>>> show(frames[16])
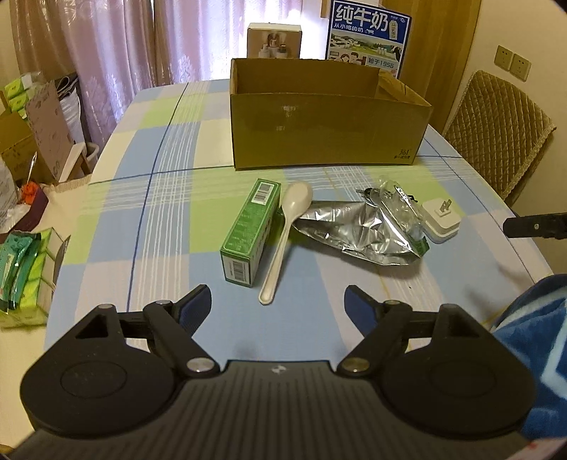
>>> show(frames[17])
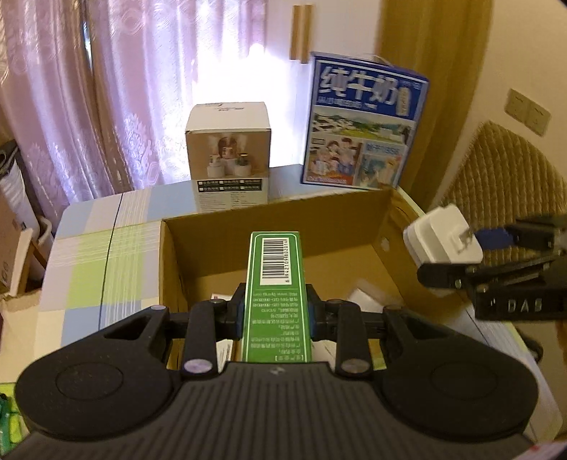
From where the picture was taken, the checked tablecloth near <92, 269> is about 0.372 m away.
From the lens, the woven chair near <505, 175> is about 0.614 m away.
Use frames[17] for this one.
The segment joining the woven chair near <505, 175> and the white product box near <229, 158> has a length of 0.816 m.
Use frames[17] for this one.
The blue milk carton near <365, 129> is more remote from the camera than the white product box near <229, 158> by 0.083 m.
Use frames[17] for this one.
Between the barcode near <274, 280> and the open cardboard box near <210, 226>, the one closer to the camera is the barcode.
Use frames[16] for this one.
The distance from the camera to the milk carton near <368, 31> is 0.539 m.
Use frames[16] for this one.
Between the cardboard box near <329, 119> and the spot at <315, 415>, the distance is 0.375 m.
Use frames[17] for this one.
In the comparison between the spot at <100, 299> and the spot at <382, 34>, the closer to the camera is the spot at <100, 299>.
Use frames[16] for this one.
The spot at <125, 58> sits 1.073 m from the camera.
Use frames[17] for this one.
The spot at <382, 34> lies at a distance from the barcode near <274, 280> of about 0.611 m.
